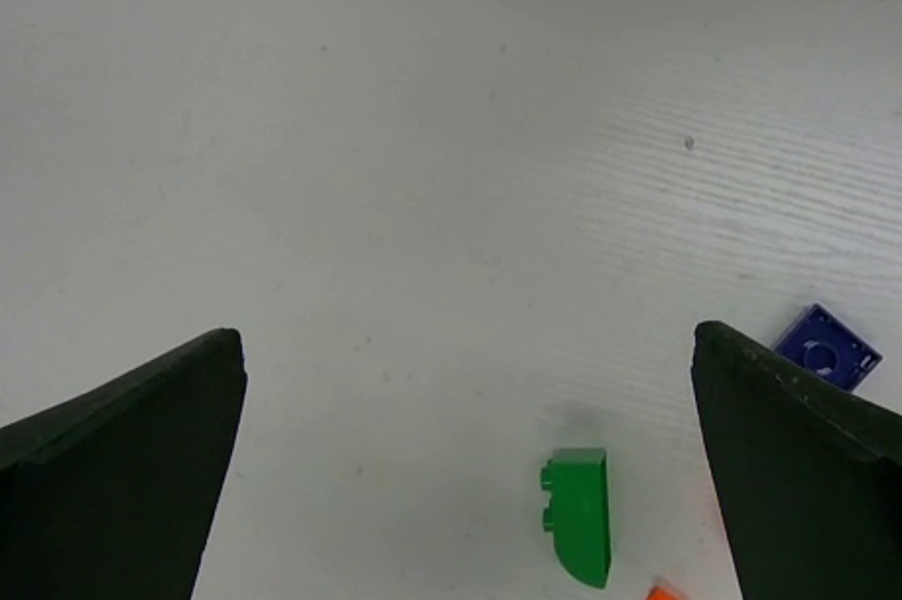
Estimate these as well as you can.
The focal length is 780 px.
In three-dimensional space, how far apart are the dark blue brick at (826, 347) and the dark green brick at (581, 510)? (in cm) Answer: approx 11 cm
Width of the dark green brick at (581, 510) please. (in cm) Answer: Best guess: 3 cm.
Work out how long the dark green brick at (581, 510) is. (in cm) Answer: close to 5 cm
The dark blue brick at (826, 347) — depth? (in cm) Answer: About 30 cm from the camera.
